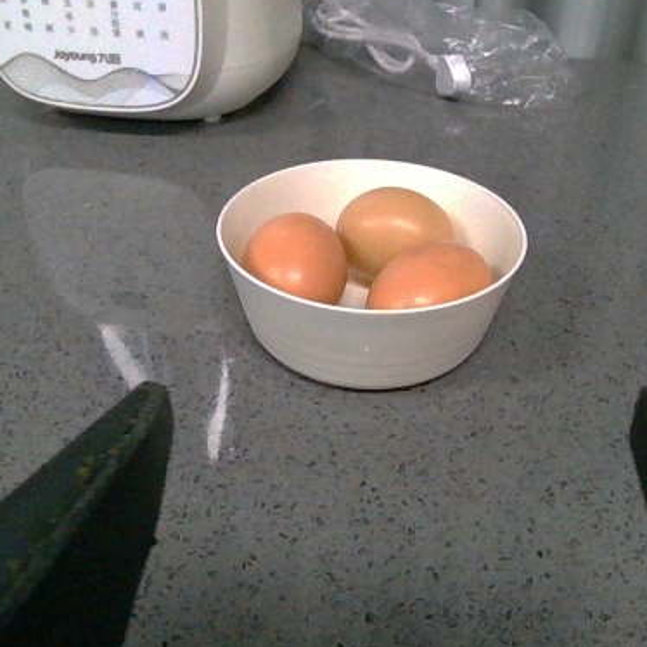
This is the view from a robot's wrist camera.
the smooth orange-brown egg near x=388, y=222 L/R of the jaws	right
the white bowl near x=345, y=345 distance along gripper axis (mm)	106
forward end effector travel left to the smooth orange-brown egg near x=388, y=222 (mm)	173
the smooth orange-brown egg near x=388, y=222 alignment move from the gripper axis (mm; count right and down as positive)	[14, 61]
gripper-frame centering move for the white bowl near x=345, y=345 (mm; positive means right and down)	[-4, 72]
